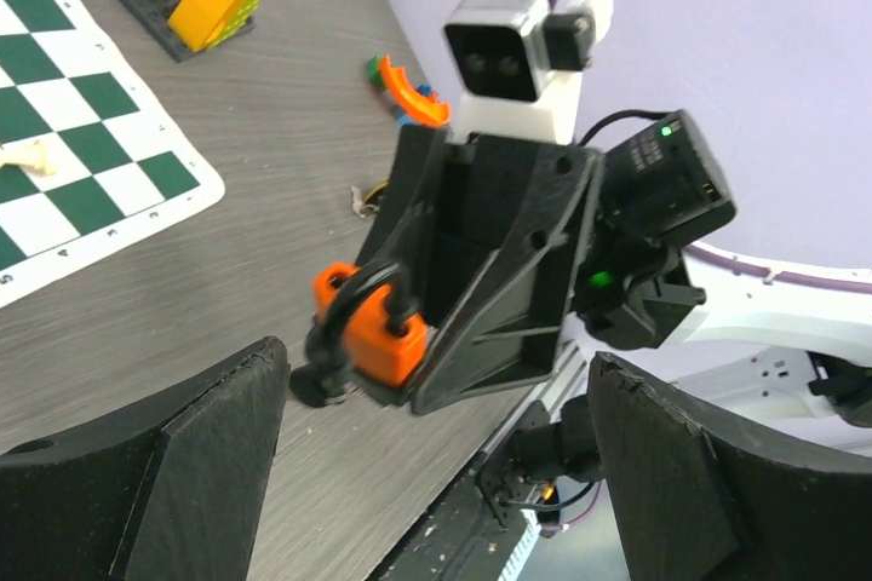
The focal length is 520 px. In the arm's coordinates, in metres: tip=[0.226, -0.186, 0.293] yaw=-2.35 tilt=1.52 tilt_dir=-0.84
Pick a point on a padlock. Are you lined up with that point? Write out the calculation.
Padlock: pixel (367, 327)
Spot straight below the gripper: (86, 512)
Error right in the picture ≈ -0.005 m, after correcting for the viewing angle (in raw pixels, the point is right of the landing spot)
Error up in the picture ≈ 0.019 m
Picture right, in the arm's axes = (cos(yaw), sin(yaw)) = (cos(-2.35), sin(-2.35)) = (-0.703, -0.711)
Picture up, in the arm's axes = (-sin(yaw), cos(yaw)) = (0.711, -0.703)
Move = error right × picture right + error up × picture up = -0.005 × (-0.703, -0.711) + 0.019 × (0.711, -0.703) = (0.017, -0.010) m
Goal = tip + move = (0.226, -0.186) + (0.017, -0.010) = (0.243, -0.196) m
Length of the move = √(0.017² + (-0.010)²) = 0.01972 m
Lined up (within 0.02 m)? 0.01972 < 0.02, so yes
